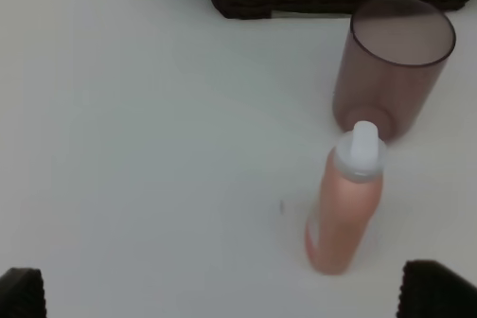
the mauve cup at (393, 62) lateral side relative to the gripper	right
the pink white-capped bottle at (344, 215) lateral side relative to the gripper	right
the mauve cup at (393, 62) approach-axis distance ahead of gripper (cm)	26
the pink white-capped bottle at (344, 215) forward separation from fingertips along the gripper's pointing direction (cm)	19
